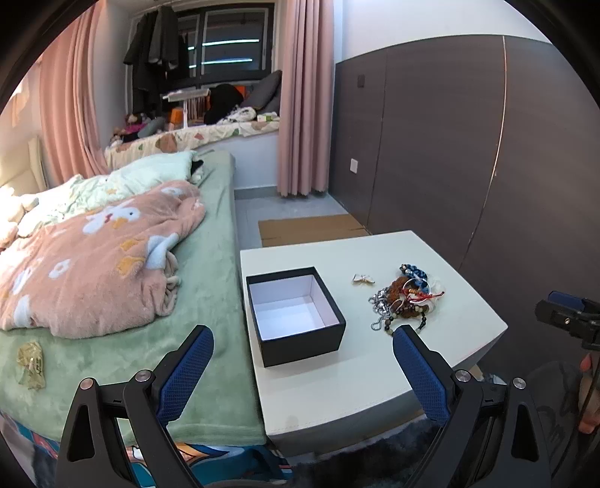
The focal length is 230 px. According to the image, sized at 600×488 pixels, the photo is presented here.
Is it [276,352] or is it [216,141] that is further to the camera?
[216,141]

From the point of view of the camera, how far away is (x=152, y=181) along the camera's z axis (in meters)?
0.699

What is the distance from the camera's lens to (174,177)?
2.421 ft

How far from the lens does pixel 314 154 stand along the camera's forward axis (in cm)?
169.0

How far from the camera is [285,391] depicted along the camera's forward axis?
0.789 ft

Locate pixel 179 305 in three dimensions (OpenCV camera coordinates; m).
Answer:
(-0.206, 0.075, 0.344)

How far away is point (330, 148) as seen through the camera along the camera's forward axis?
169.8 centimetres

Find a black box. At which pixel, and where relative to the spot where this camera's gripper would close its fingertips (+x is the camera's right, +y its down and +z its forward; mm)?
(296, 315), offset (-8, 47, 210)

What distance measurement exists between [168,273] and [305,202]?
1542mm

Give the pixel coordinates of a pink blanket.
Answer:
(93, 263)

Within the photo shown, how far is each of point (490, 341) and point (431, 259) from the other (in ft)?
0.779

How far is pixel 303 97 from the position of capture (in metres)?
1.359

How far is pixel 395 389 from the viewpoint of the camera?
0.238 metres

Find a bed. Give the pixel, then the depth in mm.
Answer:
[209, 285], 390 mm

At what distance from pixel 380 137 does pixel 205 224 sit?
106.6 cm

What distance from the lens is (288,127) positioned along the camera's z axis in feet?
4.786

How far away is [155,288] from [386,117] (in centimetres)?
128.7

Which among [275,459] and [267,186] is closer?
[275,459]

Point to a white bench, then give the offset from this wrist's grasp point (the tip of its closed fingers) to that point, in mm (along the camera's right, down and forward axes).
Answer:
[374, 360], offset (98, 98, 148)

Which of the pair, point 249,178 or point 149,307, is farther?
point 249,178

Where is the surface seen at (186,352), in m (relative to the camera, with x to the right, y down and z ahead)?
(-0.048, 0.038, 0.081)
